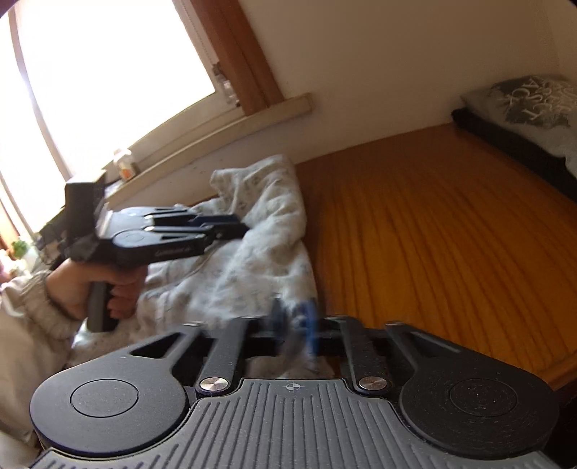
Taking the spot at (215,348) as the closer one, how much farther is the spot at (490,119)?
19.7 cm
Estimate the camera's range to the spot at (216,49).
34.4 cm
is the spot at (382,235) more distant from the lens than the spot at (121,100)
no
